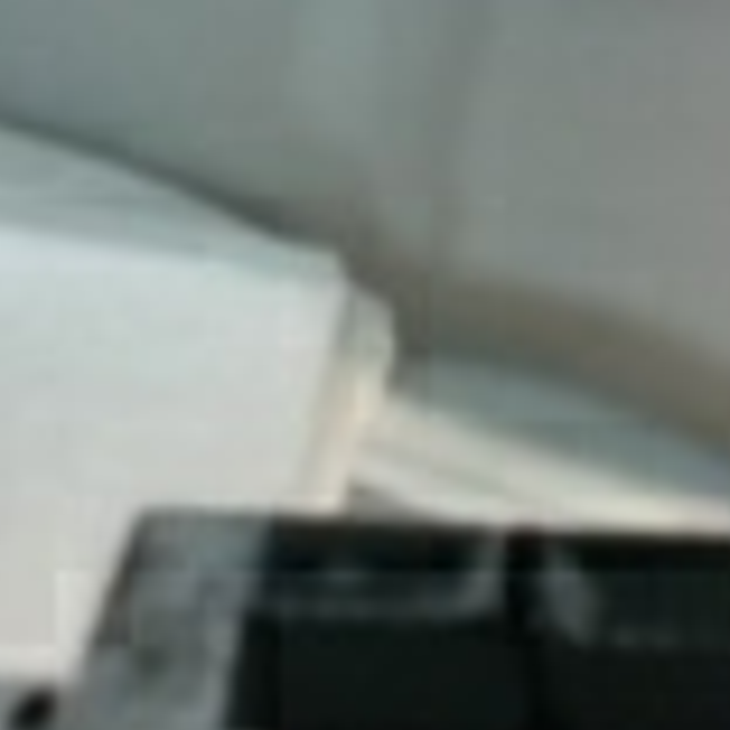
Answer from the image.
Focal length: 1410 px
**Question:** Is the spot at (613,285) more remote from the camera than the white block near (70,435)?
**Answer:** yes

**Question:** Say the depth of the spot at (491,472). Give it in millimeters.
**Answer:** 94

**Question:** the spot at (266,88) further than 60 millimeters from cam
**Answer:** yes

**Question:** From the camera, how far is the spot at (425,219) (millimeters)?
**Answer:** 96

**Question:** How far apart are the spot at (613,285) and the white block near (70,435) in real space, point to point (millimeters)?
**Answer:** 40

